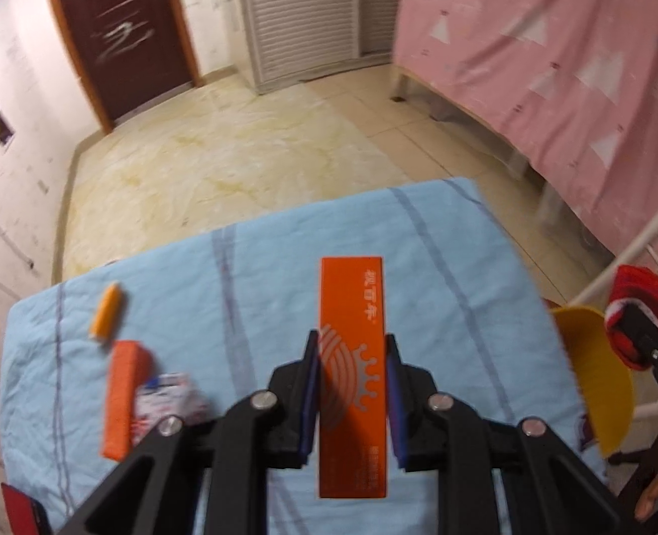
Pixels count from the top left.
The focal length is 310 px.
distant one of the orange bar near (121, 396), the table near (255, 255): the table
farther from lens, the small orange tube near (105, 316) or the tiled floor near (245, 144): the tiled floor
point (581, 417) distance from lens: 6 inches
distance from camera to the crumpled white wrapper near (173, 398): 6 inches
